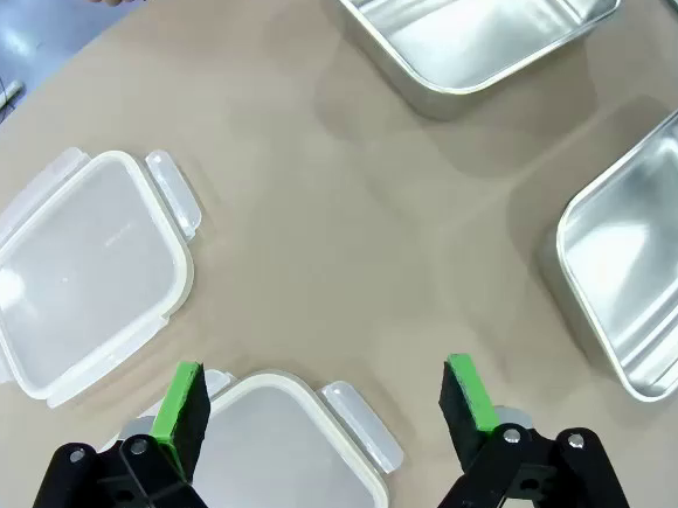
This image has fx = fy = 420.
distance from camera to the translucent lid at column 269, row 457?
24.5 cm.
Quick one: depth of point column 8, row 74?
134.7 cm.
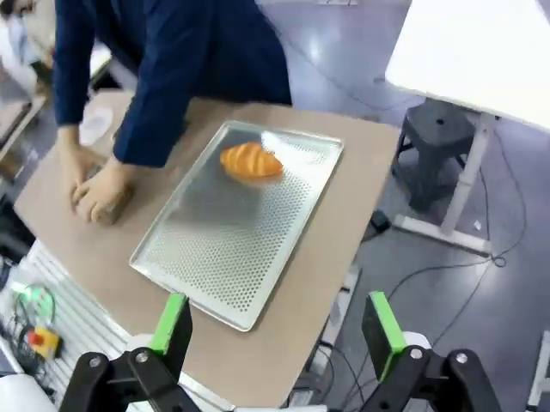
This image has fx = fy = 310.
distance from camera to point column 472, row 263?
121.0 cm.
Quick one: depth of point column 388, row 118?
177.0 cm.
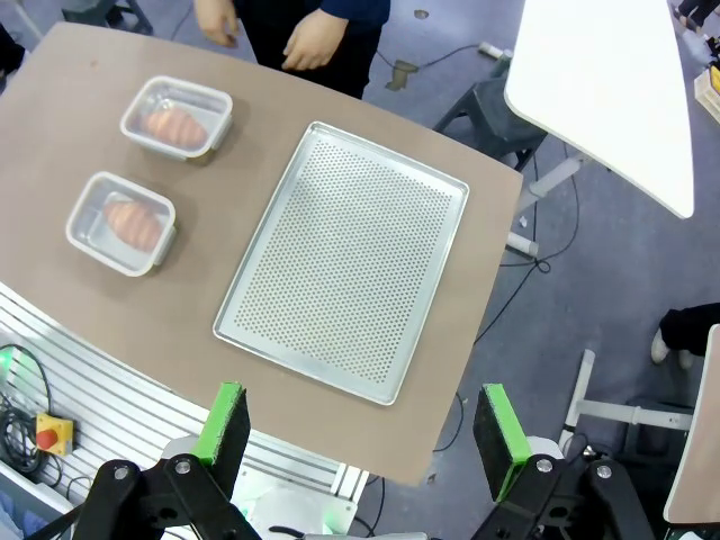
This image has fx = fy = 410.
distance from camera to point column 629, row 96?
81.6 cm.
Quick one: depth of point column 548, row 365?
158.0 cm.
